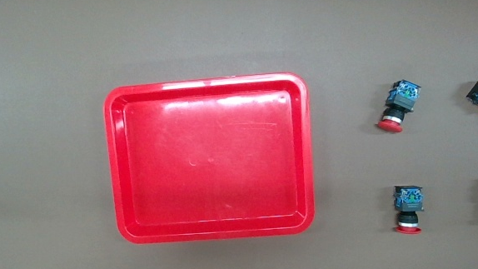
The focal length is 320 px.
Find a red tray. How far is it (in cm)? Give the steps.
Location: (211, 154)
Endpoints: (110, 166), (311, 151)
Apparent size = √((311 − 110)² + (166 − 151)²) = 202 px
Real size ≈ 32.8 cm
Distance from the camera = focal length × real size ÷ apparent size = 320 × 32.8 ÷ 202 = 52.0 cm
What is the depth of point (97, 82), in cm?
54.7
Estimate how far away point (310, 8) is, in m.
0.521
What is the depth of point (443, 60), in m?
0.523
